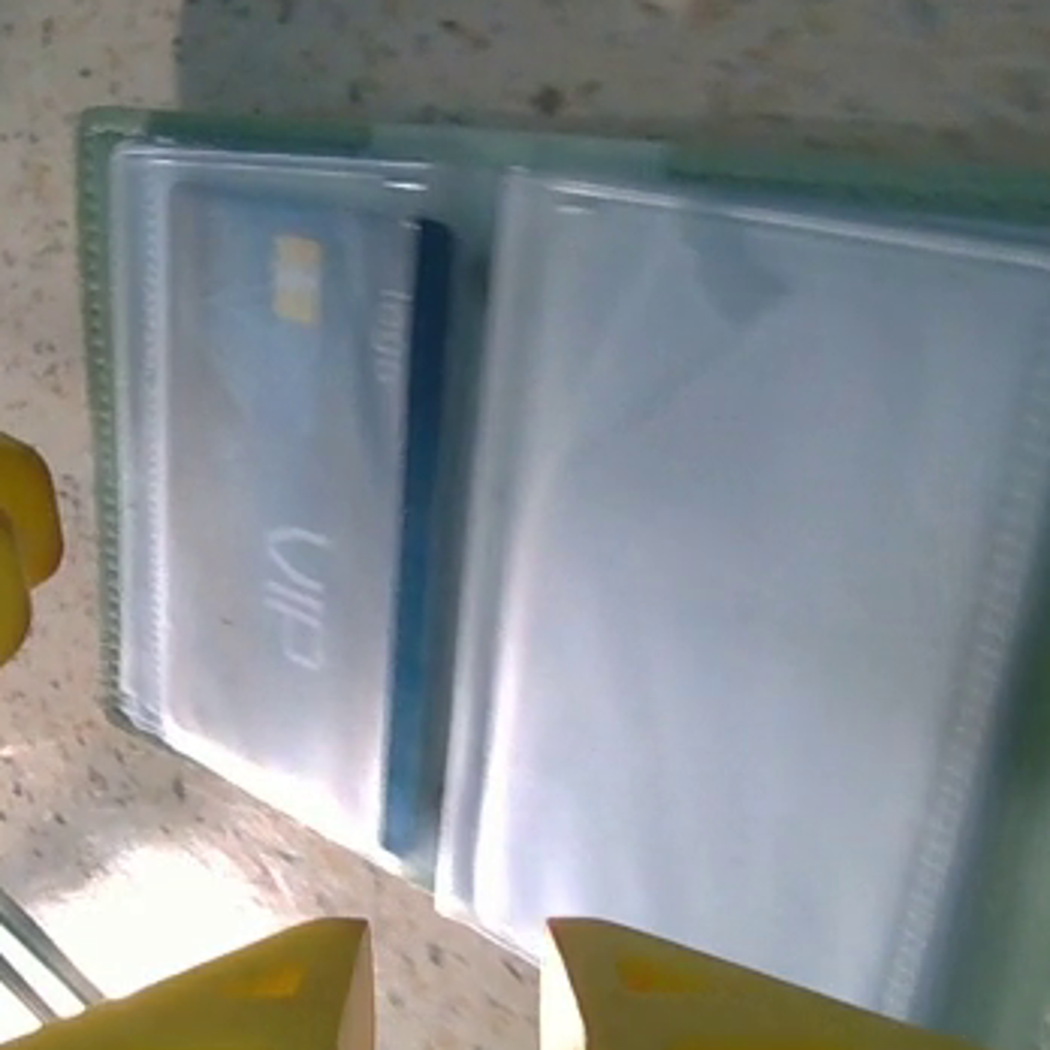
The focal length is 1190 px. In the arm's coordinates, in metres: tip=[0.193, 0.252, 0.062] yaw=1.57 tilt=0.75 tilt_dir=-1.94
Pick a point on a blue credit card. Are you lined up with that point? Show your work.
Blue credit card: at (285, 529)
Spot straight below the gripper: (733, 794)
Gap right in the picture ≈ -0.067 m
Gap up in the picture ≈ 0.021 m
Picture right, in the arm's axes = (cos(yaw), sin(yaw)) = (cos(1.57), sin(1.57)) = (0.001, 1.000)
Picture up, in the arm's axes = (-sin(yaw), cos(yaw)) = (-1.000, 0.001)
Move = gap right × picture right + gap up × picture up = -0.067 × (0.001, 1.000) + 0.021 × (-1.000, 0.001) = (-0.021, -0.067) m
New position = tip + move = (0.193, 0.252) + (-0.021, -0.067) = (0.172, 0.185) m
Length of the move = √((-0.021)² + (-0.067)²) = 0.070 m
Lined up (within 0.02 m)? 0.070 ≥ 0.02, so no
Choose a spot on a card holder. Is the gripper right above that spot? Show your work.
Card holder: at (767, 650)
Spot straight below the gripper: (733, 794)
Gap right in the picture ≈ 0.004 m
Gap up in the picture ≈ 0.017 m
Picture right, in the arm's axes = (cos(yaw), sin(yaw)) = (cos(1.57), sin(1.57)) = (0.001, 1.000)
Picture up, in the arm's axes = (-sin(yaw), cos(yaw)) = (-1.000, 0.001)
Move = gap right × picture right + gap up × picture up = 0.004 × (0.001, 1.000) + 0.017 × (-1.000, 0.001) = (-0.017, 0.004) m
New position = tip + move = (0.193, 0.252) + (-0.017, 0.004) = (0.176, 0.256) m
Length of the move = √((-0.017)² + 0.004²) = 0.017 m
Lined up (within 0.02 m)? 0.017 < 0.02, so yes
